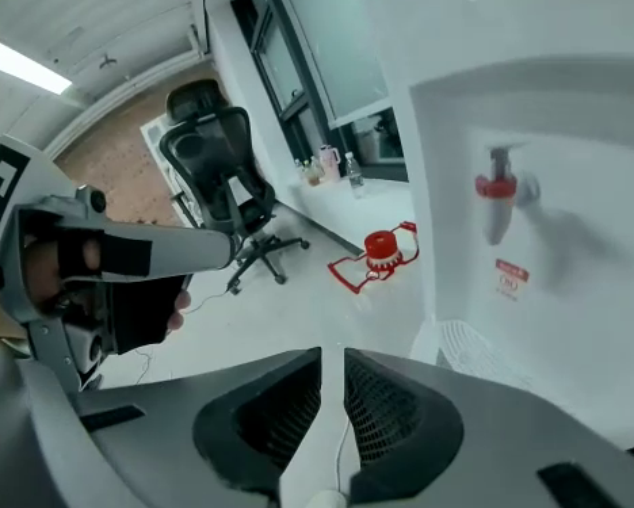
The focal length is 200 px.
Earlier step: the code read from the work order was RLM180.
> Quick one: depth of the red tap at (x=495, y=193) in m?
0.088
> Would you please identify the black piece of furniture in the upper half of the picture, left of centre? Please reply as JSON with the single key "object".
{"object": "office chair"}
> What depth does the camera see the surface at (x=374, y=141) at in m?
1.197
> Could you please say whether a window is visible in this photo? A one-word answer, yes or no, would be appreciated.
Yes
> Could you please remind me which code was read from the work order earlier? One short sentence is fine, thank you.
The code read from the work order was RLM180.
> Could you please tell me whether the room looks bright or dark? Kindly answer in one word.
Bright
